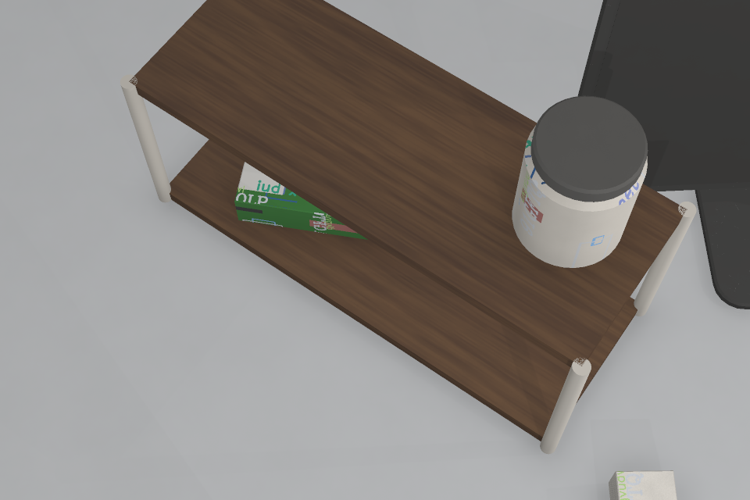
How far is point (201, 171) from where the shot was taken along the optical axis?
114.0 cm

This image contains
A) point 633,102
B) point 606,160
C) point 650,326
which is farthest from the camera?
point 650,326

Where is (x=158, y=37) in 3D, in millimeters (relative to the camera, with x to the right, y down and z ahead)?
(-219, -215, 1224)

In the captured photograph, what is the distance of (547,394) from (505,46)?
0.38 metres

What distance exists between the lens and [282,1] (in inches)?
39.67

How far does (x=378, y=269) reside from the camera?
1094 millimetres

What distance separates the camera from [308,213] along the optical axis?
3.544ft

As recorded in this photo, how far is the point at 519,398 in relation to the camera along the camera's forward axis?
3.409 ft

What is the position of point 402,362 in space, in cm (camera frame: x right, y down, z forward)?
(2.5, 9.9, 106.7)

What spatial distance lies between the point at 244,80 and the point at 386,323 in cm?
25.2

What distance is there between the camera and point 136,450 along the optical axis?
103.2cm

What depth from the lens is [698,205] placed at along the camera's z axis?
1.13 metres

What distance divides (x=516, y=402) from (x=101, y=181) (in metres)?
0.44

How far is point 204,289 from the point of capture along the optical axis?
1.10 m

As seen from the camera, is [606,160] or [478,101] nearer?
[606,160]

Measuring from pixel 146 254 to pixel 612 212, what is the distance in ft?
1.56

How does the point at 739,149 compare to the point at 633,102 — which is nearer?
the point at 633,102
